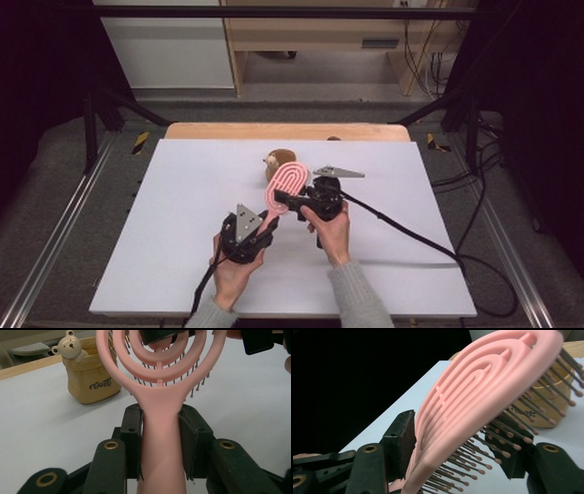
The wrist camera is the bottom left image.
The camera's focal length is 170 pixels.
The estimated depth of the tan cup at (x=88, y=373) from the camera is 23 cm.
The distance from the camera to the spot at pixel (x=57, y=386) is 30 cm.
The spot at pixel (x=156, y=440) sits 8 cm from the camera.
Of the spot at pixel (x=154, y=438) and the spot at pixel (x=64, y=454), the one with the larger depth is the spot at pixel (x=64, y=454).
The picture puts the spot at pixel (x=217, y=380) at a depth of 31 cm.
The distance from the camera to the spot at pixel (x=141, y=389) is 8 cm.
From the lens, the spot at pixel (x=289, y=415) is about 24 cm away.
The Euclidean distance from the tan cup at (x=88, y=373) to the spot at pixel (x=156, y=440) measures 18 cm.
